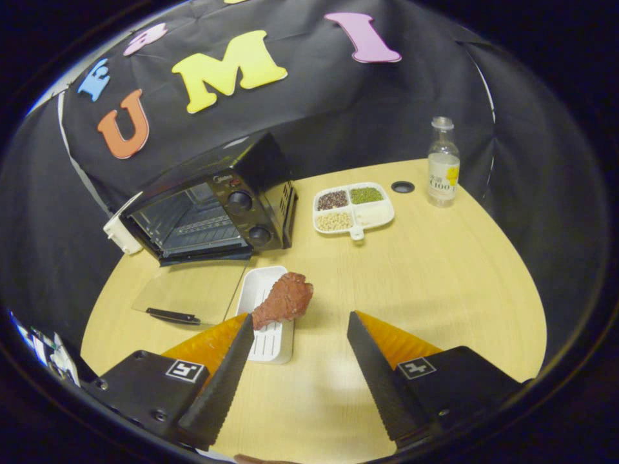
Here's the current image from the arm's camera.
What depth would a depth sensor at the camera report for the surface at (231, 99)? 0.492 metres
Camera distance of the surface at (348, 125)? 0.563 metres
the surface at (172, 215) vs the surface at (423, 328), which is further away the surface at (172, 215)
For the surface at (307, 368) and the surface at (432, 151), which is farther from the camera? the surface at (432, 151)
